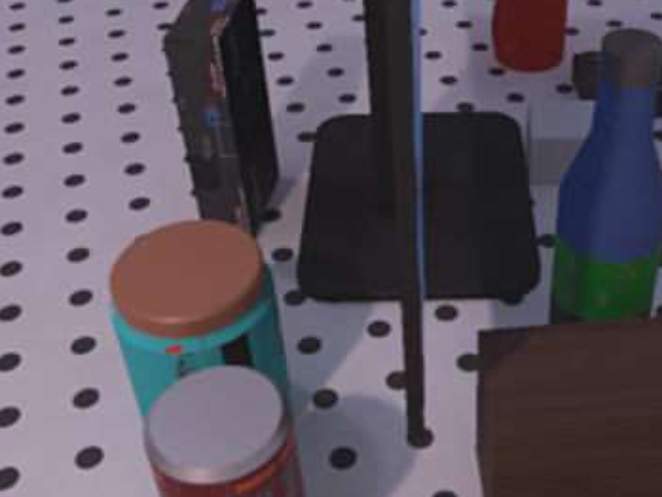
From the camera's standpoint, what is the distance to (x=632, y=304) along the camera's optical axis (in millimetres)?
540

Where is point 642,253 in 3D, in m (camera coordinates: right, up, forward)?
(0.165, -0.003, 0.516)

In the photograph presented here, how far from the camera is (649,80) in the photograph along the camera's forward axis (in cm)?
46.2

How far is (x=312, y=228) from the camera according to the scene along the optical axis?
725 millimetres

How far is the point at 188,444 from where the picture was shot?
0.445 meters

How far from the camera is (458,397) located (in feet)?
1.992

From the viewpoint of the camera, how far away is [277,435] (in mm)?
446

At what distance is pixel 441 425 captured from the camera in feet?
1.943

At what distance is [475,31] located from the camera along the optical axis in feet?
3.102

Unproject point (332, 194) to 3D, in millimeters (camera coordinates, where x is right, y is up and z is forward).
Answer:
(2, 41, 753)
